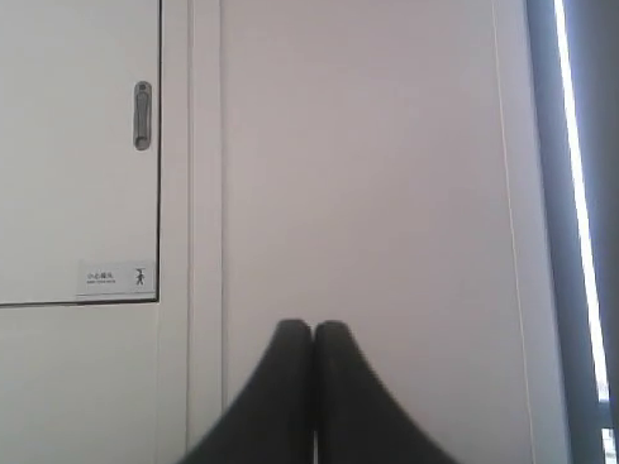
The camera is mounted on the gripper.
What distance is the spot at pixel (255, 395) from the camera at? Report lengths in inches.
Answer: 3.5 in
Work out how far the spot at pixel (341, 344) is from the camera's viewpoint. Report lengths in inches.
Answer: 4.2 in
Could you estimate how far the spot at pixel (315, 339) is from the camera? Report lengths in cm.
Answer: 11.2 cm
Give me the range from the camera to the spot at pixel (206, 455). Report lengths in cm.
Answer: 7.5 cm
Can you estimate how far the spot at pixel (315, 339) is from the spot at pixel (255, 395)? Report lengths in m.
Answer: 0.024 m
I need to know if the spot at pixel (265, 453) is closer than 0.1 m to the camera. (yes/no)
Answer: yes
